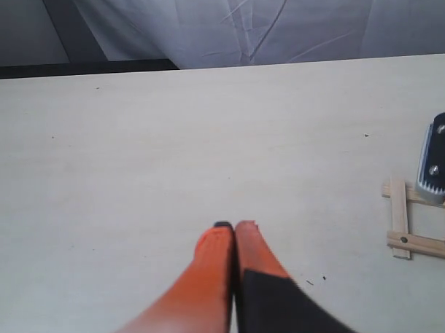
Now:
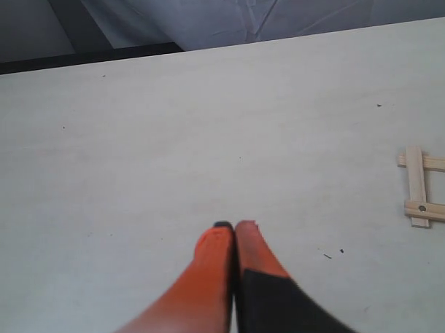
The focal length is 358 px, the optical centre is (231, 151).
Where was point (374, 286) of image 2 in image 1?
[354, 316]
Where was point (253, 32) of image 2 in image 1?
[248, 55]
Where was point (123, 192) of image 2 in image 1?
[109, 206]
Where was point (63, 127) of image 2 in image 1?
[53, 137]
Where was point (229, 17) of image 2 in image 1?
[225, 39]
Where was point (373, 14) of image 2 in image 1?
[364, 46]
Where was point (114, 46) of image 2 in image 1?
[109, 59]
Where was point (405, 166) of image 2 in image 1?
[390, 197]
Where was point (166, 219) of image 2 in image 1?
[151, 237]
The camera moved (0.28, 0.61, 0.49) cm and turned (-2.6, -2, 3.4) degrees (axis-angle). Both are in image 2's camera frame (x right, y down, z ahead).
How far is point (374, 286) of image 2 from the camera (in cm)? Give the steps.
Same point in image 1: (354, 316)
Lens distortion: small
Without the rotation = (354, 316) rotated by (2.6, 2, -3.4) degrees = (375, 291)
Disparity in y = 291 - 286 = 5 px, too small to triangulate
Depth by eye ~ 38.7 cm
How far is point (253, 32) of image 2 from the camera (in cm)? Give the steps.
Same point in image 1: (248, 55)
Lens distortion: small
Without the rotation = (248, 55) rotated by (2.6, 2, -3.4) degrees = (255, 36)
Disparity in y = 36 - 32 = 4 px, too small to triangulate
Depth by eye ~ 81.2 cm
